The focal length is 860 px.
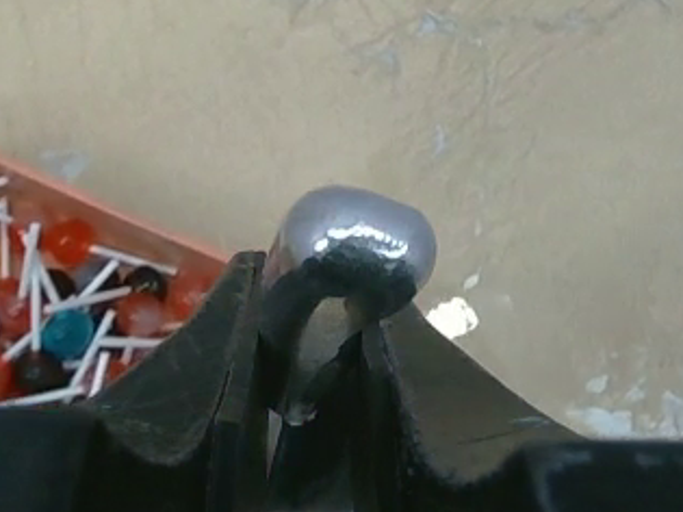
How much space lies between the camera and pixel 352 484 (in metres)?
0.127

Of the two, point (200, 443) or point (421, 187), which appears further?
point (421, 187)

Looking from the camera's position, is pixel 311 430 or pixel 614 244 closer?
pixel 311 430

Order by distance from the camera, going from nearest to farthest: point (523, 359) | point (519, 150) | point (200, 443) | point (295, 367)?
1. point (200, 443)
2. point (295, 367)
3. point (523, 359)
4. point (519, 150)

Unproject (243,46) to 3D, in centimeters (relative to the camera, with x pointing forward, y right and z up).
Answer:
(31.3, -3.7, 7.9)

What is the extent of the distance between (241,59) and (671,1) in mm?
173

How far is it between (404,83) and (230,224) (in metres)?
0.084

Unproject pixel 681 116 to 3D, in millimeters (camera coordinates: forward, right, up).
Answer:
(321, 129, 53)

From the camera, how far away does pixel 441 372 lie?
0.329 feet

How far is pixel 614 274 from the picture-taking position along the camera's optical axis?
0.302m

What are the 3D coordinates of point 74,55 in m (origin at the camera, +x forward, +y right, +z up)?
(0.307, -0.099, 0.074)

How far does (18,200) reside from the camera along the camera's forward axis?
0.260m

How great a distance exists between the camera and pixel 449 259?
0.298 metres

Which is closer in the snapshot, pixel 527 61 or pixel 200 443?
pixel 200 443

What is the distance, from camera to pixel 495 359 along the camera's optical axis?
0.953ft

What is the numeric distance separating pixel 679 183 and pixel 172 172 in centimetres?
18.4

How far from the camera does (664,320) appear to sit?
299 millimetres

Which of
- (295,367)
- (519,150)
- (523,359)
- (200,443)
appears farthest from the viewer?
(519,150)

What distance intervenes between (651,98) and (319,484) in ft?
0.793

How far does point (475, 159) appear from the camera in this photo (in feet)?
1.015

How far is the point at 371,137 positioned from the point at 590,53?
9.4 centimetres

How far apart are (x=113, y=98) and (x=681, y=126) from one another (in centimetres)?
21.1

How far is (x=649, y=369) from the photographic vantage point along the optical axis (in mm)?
294
